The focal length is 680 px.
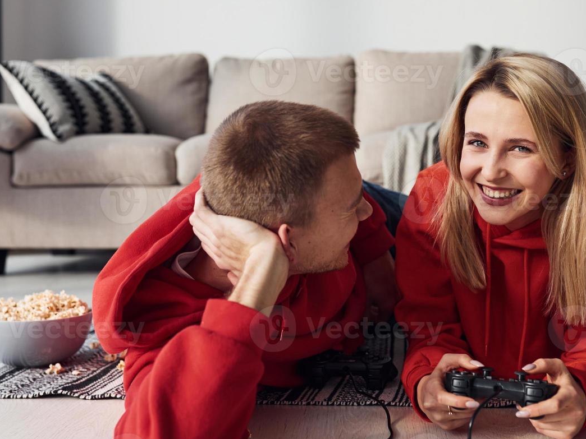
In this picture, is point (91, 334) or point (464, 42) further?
point (464, 42)

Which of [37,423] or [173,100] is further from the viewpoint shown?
[173,100]

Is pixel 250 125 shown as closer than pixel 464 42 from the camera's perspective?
Yes

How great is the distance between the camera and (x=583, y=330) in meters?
1.09

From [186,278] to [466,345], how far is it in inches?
19.7

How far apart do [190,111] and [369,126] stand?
928 millimetres

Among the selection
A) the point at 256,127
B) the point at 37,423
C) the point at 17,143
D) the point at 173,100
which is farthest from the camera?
the point at 173,100

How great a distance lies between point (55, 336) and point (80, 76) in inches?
89.9

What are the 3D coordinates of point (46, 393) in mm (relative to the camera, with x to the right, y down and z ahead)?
(-454, 321, 1281)

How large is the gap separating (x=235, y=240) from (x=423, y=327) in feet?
1.39

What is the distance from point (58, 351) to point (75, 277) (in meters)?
1.40

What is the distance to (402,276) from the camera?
3.93 feet

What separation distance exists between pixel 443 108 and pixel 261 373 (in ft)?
8.10

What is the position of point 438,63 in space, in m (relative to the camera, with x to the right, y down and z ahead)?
(0.69, -0.74, 3.19)

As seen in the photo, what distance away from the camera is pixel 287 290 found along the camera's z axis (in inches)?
42.6

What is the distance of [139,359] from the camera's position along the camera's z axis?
3.43 feet

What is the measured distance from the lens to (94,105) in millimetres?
3056

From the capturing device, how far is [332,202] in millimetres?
960

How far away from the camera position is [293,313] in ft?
3.67

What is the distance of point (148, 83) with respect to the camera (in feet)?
11.4

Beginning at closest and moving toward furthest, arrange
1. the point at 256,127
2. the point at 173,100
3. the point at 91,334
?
1. the point at 256,127
2. the point at 91,334
3. the point at 173,100

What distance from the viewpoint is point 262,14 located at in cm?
385

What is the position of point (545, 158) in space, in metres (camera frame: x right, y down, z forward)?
(0.37, -0.09, 0.98)
